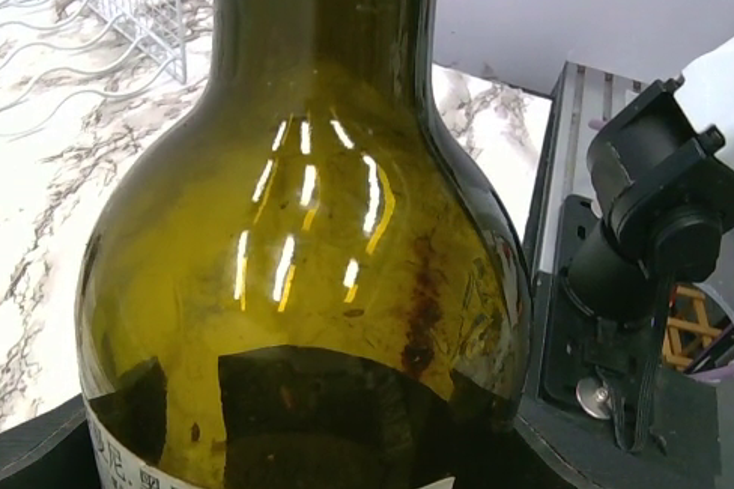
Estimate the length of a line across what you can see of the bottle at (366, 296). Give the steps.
Real size ≈ 6.6 cm
Opposite edges: (77, 296), (527, 296)
Size in the image = 527 - 77 = 450 px
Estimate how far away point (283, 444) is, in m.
0.07
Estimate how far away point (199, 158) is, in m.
0.08
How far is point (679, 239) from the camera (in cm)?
30.6
